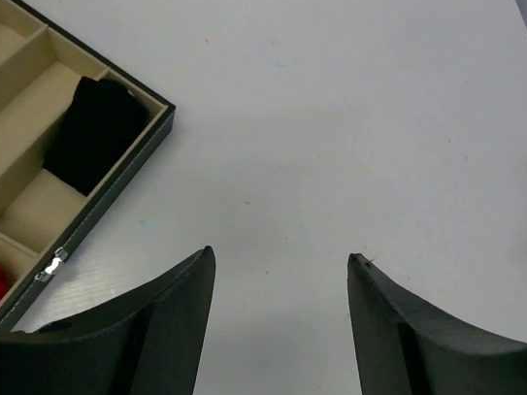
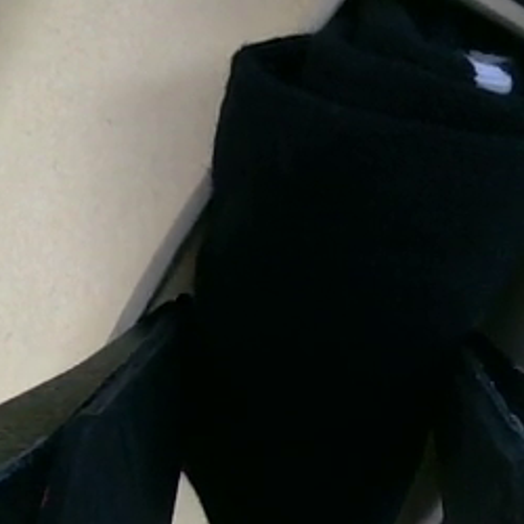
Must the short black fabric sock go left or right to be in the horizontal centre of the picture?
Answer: left
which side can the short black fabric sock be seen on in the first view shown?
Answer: left
